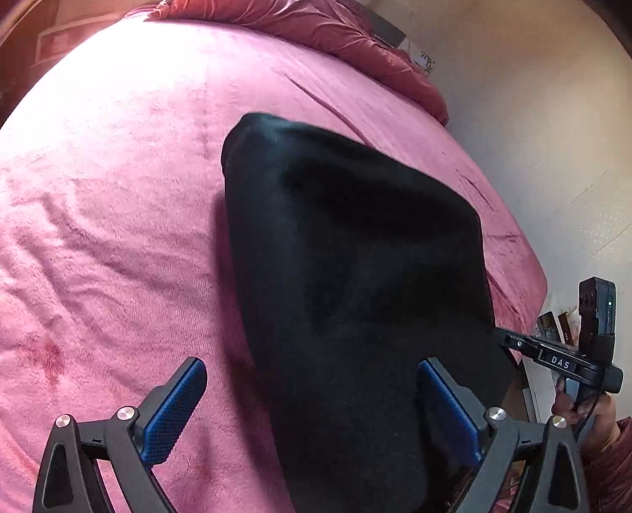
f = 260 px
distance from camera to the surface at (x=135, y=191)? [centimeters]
15.9
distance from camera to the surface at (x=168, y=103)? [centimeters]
23.9
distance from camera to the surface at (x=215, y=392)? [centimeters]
12.9
